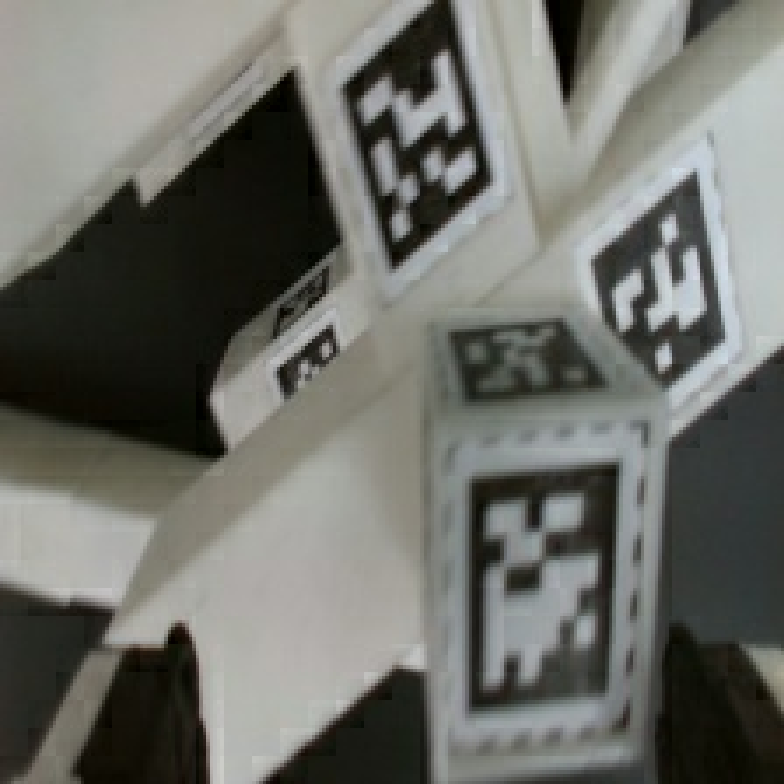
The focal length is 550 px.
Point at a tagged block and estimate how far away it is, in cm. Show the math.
Pixel: (544, 435)
Opposite edges: (428, 546), (656, 546)
Span in the image = 656 - 428 = 228 px
Physical span ≈ 3.1 cm
Distance = focal length × physical span / span in the image = 550 × 3.1 / 228 = 7.5 cm
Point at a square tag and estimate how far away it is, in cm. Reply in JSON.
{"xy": [656, 271], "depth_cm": 10.0}
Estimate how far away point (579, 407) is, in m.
0.072
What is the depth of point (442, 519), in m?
0.073
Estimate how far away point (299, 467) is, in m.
0.104
